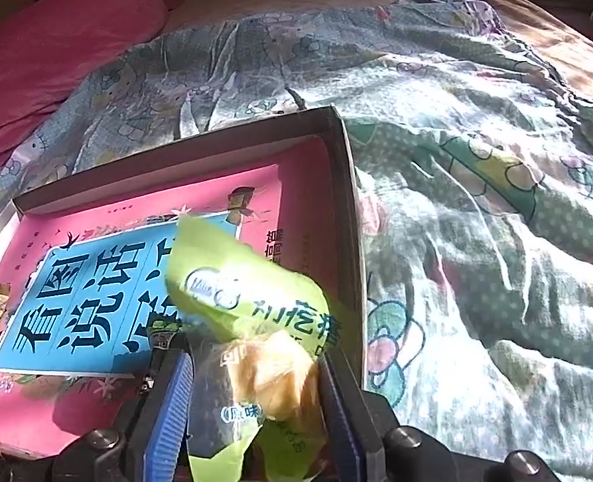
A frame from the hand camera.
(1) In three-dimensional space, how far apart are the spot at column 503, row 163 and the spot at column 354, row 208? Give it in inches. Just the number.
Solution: 3.7
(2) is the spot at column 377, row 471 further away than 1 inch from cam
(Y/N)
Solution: Y
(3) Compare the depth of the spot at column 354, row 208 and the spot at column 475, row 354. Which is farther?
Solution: spot at column 354, row 208
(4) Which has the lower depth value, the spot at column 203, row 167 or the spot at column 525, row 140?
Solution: spot at column 525, row 140
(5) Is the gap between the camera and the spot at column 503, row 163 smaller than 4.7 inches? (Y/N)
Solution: N
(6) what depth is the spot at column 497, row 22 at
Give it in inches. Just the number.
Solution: 17.1
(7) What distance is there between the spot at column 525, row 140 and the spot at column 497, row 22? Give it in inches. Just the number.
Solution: 12.4
